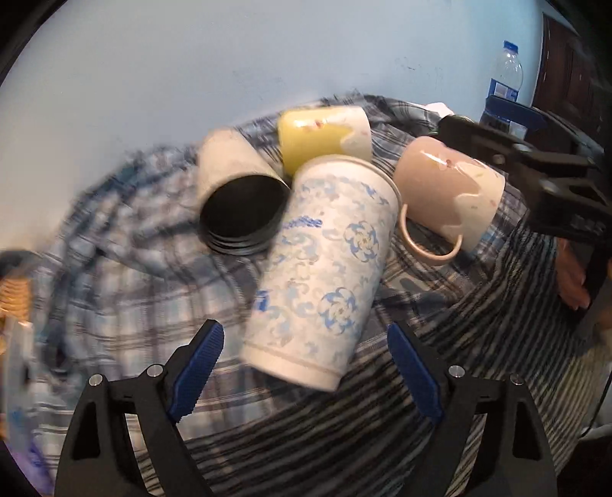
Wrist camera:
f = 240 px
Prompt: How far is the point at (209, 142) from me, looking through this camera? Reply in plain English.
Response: It's roughly 0.228 m from the lens.

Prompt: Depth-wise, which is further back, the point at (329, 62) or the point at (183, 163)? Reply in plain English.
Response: My answer is the point at (329, 62).

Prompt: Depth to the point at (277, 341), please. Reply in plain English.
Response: 0.107 m.

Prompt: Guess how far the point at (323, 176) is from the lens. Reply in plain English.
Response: The camera is 0.141 m from the point at (323, 176).

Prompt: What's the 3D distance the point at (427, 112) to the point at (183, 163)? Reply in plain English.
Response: The distance is about 0.410 m.

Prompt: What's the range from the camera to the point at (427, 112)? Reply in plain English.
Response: Around 0.288 m.

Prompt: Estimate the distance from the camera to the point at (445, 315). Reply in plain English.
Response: Depth: 0.155 m.

